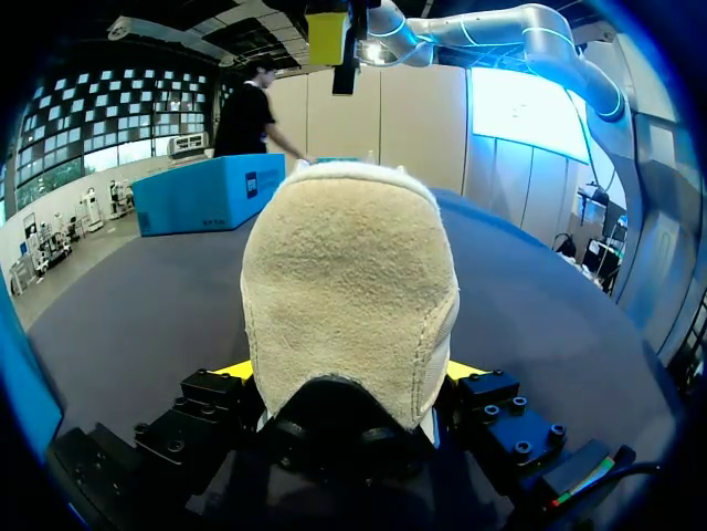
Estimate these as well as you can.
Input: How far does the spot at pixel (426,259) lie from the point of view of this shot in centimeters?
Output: Estimated at 6.4 centimetres.
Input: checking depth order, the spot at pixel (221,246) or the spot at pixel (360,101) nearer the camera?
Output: The spot at pixel (221,246) is closer.
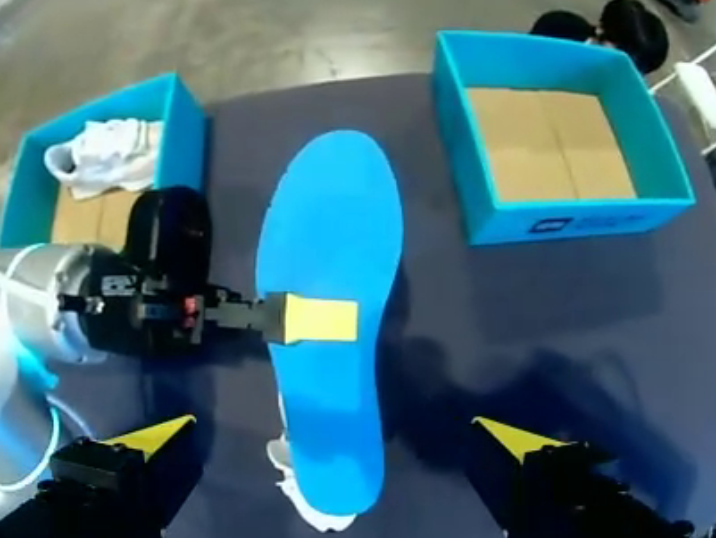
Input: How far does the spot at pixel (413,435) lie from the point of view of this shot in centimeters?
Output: Estimated at 47.6 centimetres.
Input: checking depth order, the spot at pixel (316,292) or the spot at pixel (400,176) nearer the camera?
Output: The spot at pixel (316,292) is closer.
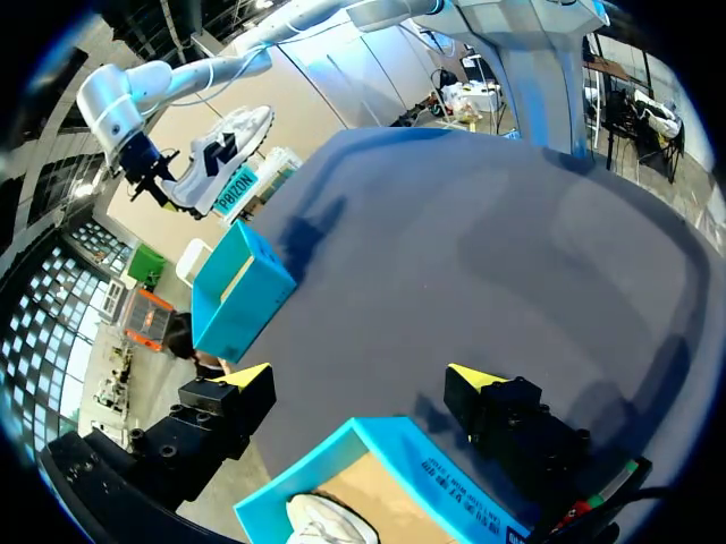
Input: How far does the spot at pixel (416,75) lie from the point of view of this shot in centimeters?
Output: Estimated at 200.2 centimetres.
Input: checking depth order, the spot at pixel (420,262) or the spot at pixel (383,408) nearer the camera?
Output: The spot at pixel (383,408) is closer.
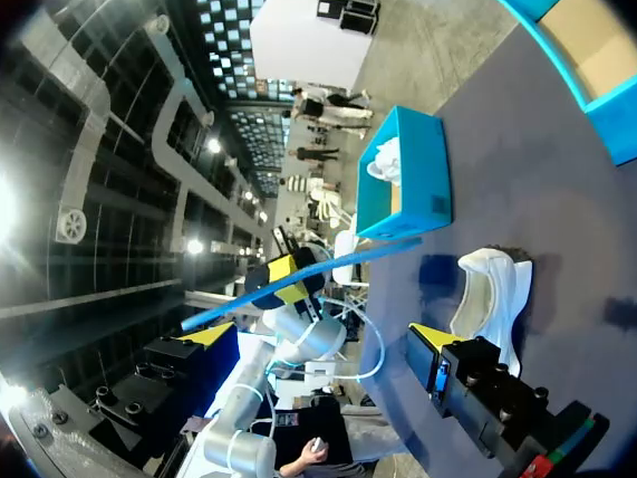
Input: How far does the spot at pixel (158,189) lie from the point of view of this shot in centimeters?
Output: Estimated at 472.1 centimetres.
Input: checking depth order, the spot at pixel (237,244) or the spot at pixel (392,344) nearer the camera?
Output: The spot at pixel (392,344) is closer.
